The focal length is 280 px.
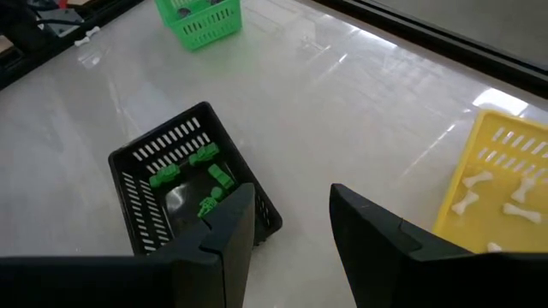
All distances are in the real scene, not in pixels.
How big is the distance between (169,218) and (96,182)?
115 mm

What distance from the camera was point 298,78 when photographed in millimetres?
354

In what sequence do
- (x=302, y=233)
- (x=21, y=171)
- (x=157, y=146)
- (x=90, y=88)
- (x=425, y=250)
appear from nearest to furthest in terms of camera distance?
(x=425, y=250)
(x=302, y=233)
(x=157, y=146)
(x=21, y=171)
(x=90, y=88)

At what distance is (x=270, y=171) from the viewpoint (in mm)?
293

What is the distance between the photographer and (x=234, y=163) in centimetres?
27.2

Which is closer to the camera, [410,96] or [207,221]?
[207,221]

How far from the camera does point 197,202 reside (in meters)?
0.284

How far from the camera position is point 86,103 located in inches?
15.73

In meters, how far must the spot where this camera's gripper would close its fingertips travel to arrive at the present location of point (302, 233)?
0.157

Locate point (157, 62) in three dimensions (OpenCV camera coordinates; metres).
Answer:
(-0.173, -0.135, 0.419)

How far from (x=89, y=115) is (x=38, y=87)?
0.465 ft

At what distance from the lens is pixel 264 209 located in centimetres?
24.0

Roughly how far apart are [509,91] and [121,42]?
54.8cm

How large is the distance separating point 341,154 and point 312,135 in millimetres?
38

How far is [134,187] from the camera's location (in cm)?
26.7

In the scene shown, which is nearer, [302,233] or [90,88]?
[302,233]

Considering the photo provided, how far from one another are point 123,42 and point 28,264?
1.709ft

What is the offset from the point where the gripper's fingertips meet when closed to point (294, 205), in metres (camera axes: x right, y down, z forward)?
(0.011, 0.034, 0.160)

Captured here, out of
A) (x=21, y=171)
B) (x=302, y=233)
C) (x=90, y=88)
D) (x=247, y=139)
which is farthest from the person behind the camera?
(x=90, y=88)

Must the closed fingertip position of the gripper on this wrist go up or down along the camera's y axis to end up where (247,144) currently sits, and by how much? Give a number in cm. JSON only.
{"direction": "up", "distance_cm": 2.7}

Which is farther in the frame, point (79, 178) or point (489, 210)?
point (79, 178)

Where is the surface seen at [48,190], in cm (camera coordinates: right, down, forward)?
(-26.8, 4.7, 33.0)

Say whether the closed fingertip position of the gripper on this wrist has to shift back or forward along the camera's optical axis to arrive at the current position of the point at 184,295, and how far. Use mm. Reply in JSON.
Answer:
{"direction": "back", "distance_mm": 72}

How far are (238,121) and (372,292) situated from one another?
279mm

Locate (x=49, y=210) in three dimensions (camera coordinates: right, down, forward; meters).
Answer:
(-0.254, 0.068, 0.314)

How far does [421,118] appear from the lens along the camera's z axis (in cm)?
29.4

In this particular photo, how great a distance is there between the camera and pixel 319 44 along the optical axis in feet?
1.241
